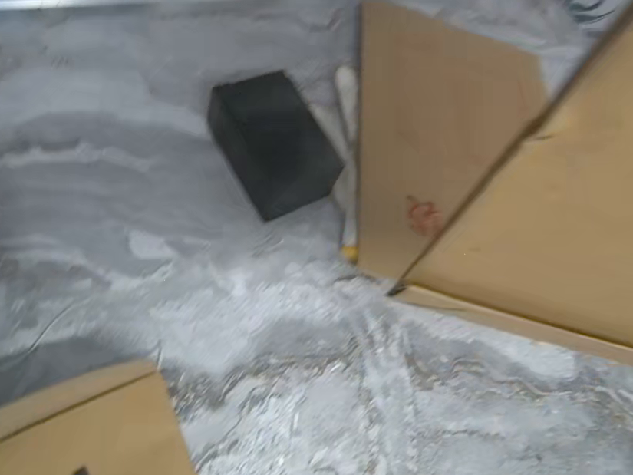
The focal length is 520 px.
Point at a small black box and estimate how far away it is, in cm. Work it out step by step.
Position in the image: (276, 140)
Edge pixels: (235, 80), (310, 203)
Span in pixels = √((310 - 235)² + (203 - 80)²) = 144 px
True span ≈ 11.9 cm
Depth = focal length · true span / span in pixels = 520 · 11.9 / 144 = 43.0 cm
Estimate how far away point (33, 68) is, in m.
0.428
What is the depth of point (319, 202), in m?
0.453
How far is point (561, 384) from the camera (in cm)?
45.0
